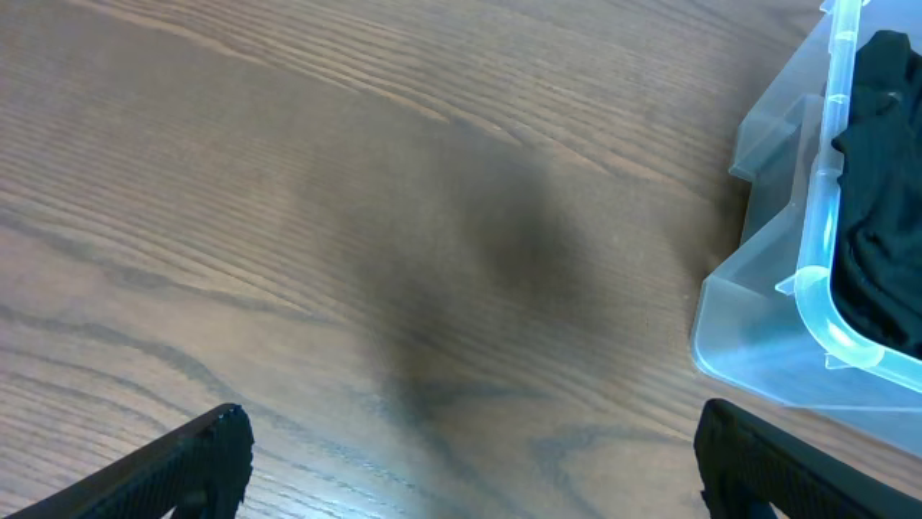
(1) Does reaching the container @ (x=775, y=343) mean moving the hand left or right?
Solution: Right, no doubt.
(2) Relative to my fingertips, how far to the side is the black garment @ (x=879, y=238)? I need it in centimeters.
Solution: 19.3 cm to the right to line up with the black garment @ (x=879, y=238).
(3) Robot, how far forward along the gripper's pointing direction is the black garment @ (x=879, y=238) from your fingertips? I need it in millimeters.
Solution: 127 mm in the pointing direction.
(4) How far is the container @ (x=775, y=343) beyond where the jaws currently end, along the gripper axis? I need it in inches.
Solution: 4.6 in forward.
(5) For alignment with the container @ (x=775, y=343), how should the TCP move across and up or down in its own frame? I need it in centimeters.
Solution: To center the container @ (x=775, y=343) on the tool axis, the gripper moves 15.3 cm to the right and 6.5 cm down.
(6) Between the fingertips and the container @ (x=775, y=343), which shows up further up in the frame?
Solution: The container @ (x=775, y=343) is further up in the frame.
